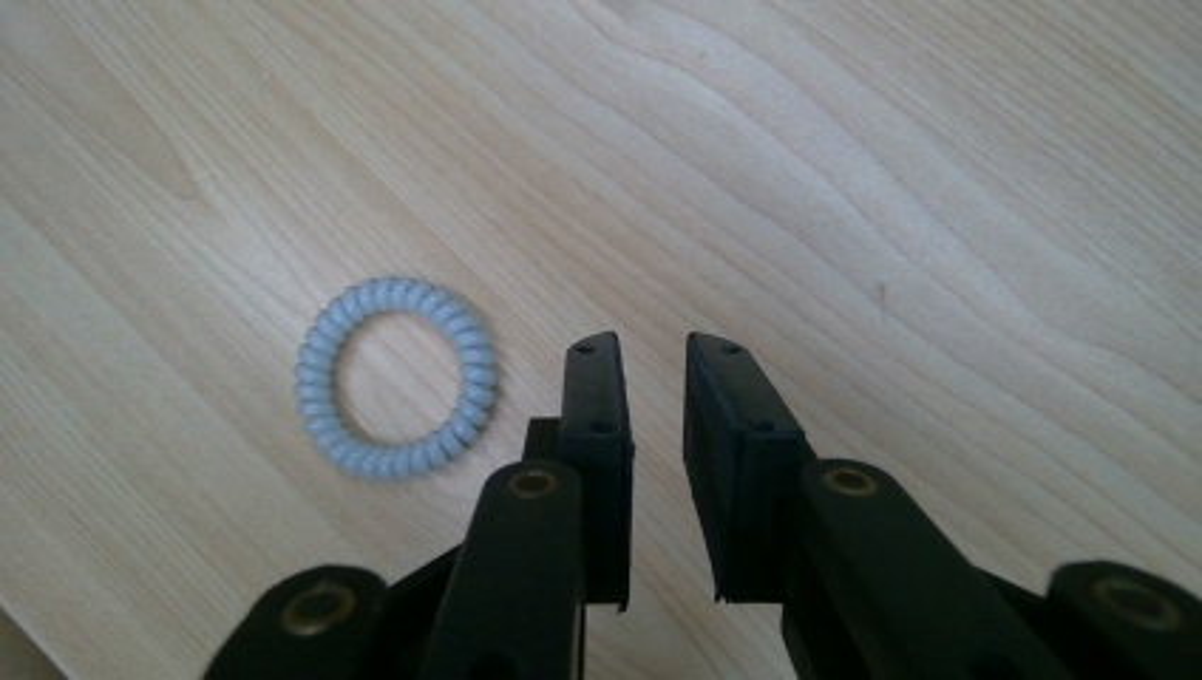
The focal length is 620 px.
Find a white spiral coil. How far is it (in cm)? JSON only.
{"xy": [364, 460], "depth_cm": 15.7}
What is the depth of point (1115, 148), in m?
0.15
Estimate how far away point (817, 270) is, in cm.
15.4
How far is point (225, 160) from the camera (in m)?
0.17
